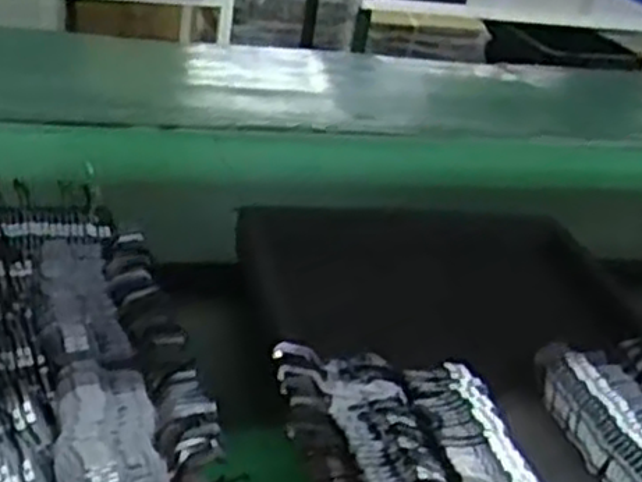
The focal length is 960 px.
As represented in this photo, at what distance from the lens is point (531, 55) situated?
2155 mm

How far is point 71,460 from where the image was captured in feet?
1.613

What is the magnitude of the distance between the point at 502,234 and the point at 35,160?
0.488 meters

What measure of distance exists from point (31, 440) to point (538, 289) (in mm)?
421

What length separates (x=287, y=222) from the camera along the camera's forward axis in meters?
0.763

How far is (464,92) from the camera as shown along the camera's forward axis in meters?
1.385

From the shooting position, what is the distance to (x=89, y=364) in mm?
566

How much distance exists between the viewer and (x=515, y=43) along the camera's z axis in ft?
7.096

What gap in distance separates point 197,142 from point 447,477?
556 millimetres

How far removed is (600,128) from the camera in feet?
4.402

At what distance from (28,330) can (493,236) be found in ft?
1.232

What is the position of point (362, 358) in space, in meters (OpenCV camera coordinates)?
(0.026, 0.075, 0.607)

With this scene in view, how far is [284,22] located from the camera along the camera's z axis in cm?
286.3

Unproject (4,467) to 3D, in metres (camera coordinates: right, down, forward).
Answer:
(-0.159, 0.114, 0.475)

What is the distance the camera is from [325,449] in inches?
20.57

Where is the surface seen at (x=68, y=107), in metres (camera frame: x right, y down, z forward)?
(-0.552, -0.289, 2.095)
